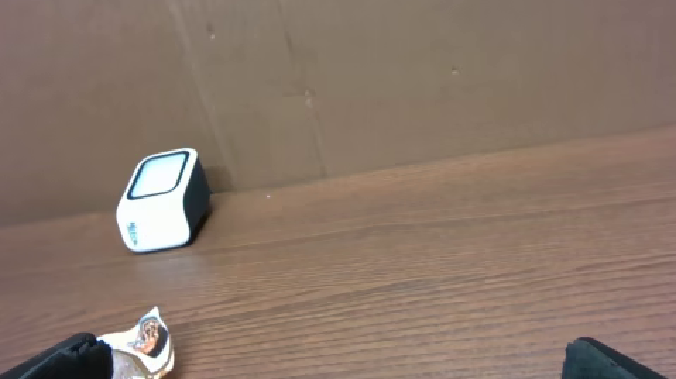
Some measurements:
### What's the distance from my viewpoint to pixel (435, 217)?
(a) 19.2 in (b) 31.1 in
(a) 19.2 in

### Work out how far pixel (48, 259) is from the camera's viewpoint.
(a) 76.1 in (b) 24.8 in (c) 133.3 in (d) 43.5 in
(b) 24.8 in

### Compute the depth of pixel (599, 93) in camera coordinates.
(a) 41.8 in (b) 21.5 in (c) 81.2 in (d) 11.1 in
(b) 21.5 in

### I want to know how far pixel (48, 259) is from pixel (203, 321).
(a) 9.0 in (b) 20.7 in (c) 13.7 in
(c) 13.7 in

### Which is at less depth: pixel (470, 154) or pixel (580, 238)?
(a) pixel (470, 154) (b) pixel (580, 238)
(b) pixel (580, 238)

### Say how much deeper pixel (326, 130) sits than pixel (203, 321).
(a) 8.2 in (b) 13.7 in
(a) 8.2 in

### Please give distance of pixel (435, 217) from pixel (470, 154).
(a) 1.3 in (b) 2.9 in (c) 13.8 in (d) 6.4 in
(d) 6.4 in

